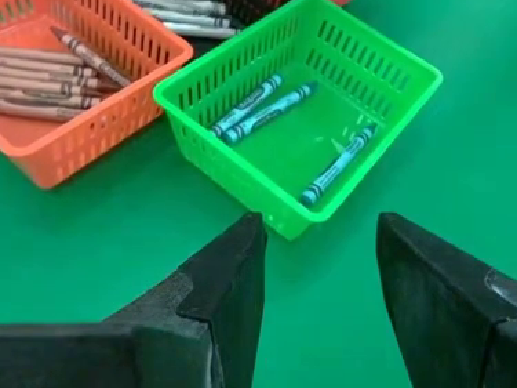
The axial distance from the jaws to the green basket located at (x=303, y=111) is 8.6 in.
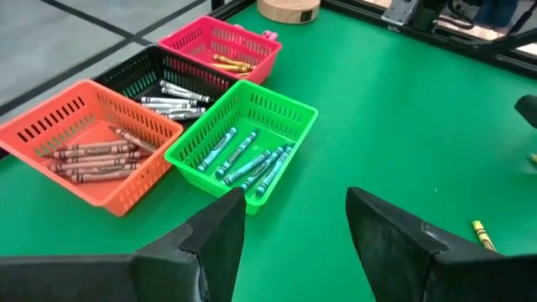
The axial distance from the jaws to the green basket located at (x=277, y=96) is 10.0 in.
